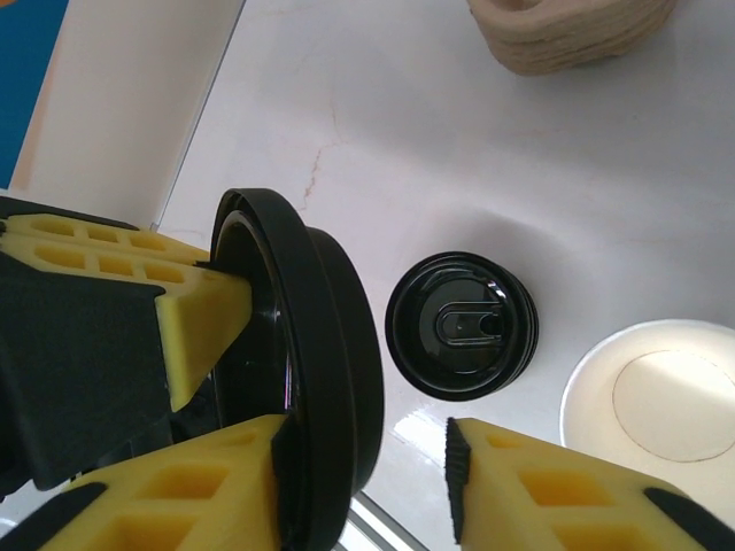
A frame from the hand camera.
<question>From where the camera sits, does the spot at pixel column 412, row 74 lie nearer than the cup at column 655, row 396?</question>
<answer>No</answer>
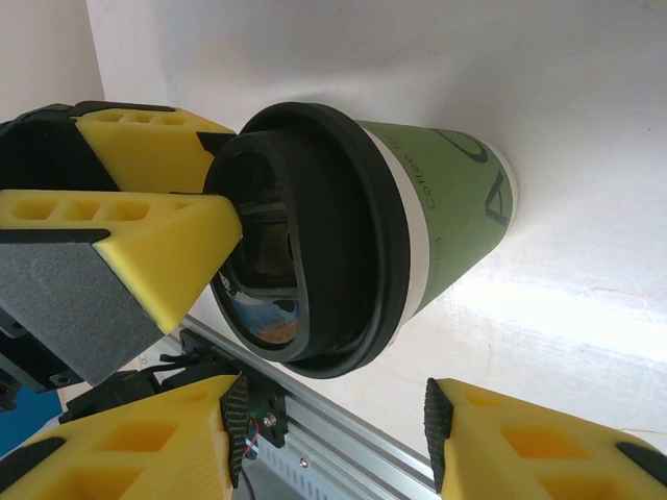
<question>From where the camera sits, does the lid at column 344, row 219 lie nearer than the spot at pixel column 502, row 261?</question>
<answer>Yes</answer>
